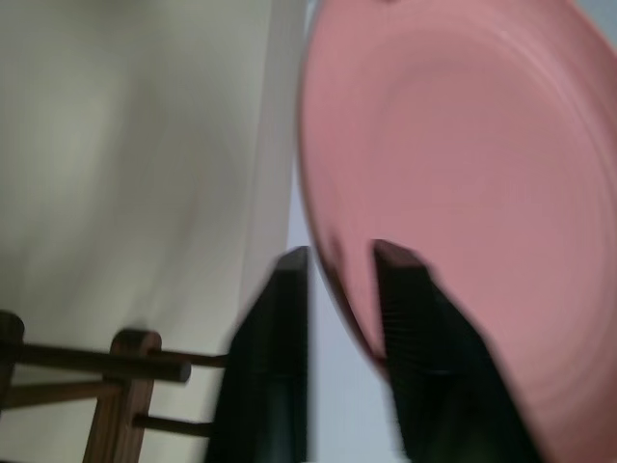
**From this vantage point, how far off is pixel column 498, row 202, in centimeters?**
Looks like 15.1 cm.

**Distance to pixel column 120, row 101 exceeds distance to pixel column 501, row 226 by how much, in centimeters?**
Around 8.5 cm, I think.

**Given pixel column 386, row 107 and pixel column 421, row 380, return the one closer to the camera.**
That's pixel column 421, row 380.

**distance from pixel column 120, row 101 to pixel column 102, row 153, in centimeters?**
Just about 3.7 cm.

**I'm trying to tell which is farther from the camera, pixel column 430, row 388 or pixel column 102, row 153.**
Pixel column 102, row 153.

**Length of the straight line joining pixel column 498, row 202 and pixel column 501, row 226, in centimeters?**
Straight line: 1.0 cm.

